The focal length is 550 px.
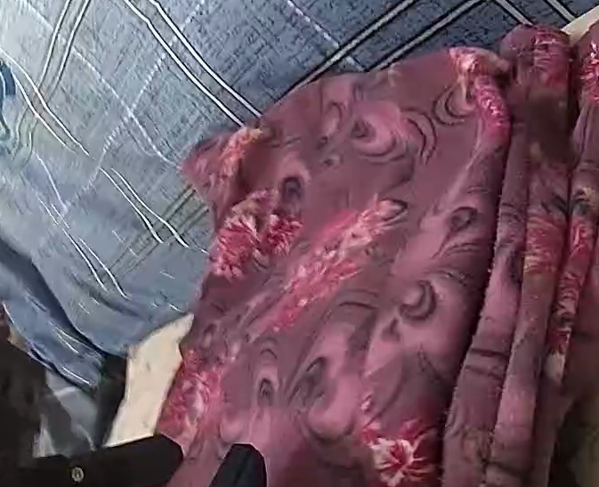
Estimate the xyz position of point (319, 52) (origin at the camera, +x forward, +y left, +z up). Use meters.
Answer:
(0.245, -0.007, 0.089)

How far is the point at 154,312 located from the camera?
55.8cm

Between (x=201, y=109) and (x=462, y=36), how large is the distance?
0.159 meters

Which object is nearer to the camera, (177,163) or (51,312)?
(177,163)

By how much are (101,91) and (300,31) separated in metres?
0.167

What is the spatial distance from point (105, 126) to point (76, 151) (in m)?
0.056

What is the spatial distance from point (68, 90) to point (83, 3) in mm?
82

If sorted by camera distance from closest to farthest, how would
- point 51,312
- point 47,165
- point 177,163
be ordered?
1. point 177,163
2. point 47,165
3. point 51,312

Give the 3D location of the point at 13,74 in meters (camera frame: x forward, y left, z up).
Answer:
(0.384, 0.232, 0.139)

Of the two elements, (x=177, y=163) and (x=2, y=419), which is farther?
(x=177, y=163)

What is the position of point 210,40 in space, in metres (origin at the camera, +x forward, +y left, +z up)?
(0.269, 0.048, 0.105)

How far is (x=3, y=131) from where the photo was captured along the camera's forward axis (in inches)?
17.75

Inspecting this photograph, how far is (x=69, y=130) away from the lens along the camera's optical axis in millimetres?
392

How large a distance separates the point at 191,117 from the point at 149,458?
19.5 cm

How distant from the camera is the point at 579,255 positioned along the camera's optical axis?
11.8cm

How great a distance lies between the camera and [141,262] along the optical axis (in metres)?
0.486

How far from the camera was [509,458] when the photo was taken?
0.312 feet

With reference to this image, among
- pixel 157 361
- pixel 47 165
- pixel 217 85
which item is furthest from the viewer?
pixel 157 361

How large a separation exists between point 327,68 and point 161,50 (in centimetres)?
10.4

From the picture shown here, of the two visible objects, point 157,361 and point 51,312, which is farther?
point 51,312

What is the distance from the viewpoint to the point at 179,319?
0.550 metres

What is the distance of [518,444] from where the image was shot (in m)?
0.096

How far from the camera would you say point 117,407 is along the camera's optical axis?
2.265ft
